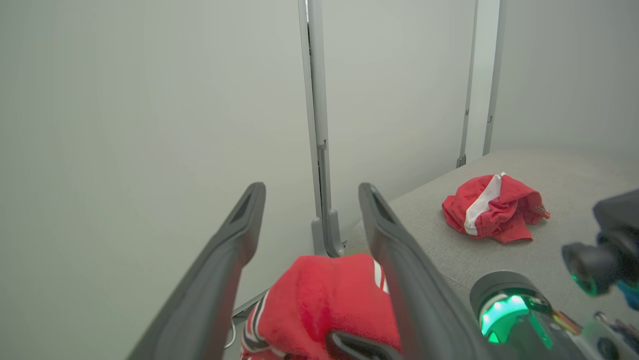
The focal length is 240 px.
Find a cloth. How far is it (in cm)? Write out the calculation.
Position in the image: (493, 205)
Edge pixels: (481, 237), (513, 179)
Size in pixels = sqrt((513 - 481)^2 + (237 - 179)^2) = 66 px
Real size: about 12.0 cm
Depth = focal length * real size / size in pixels = 240 * 12.0 / 66 = 43.6 cm
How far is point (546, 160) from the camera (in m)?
0.838
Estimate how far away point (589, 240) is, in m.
0.423
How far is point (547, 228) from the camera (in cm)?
46.9
